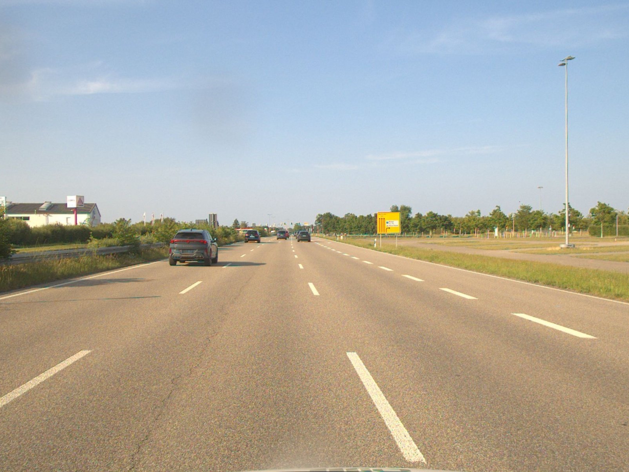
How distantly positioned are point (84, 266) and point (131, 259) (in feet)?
25.0

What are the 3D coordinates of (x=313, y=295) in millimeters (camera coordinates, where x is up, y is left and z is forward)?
(-1423, 17, 15997)

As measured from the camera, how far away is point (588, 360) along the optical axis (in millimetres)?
7933

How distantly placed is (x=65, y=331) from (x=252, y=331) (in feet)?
9.35

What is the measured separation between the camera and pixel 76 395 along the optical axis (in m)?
6.01

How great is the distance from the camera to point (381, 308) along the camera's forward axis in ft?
44.0

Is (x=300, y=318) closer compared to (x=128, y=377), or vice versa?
(x=128, y=377)

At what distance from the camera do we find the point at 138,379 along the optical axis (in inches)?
265

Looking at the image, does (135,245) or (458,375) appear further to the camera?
(135,245)

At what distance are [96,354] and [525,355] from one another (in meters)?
5.47

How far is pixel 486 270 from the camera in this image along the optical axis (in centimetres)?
2697

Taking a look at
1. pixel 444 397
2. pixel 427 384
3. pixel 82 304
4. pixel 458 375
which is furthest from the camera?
pixel 82 304

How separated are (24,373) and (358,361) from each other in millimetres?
3741

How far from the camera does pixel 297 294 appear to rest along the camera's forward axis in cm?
1608

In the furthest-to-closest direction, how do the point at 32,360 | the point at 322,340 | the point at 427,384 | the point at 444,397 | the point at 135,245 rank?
the point at 135,245 → the point at 322,340 → the point at 32,360 → the point at 427,384 → the point at 444,397

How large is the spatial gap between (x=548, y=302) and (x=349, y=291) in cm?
510

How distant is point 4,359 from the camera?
7.74 metres

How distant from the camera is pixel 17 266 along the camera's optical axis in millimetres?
19874

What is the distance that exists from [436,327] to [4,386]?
6.66m

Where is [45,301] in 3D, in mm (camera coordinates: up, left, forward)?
(-1347, 5797, 13799)

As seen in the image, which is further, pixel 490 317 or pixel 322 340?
pixel 490 317

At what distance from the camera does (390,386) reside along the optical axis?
252 inches

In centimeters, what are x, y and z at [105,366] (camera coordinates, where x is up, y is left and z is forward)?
(-141, 237, 728)
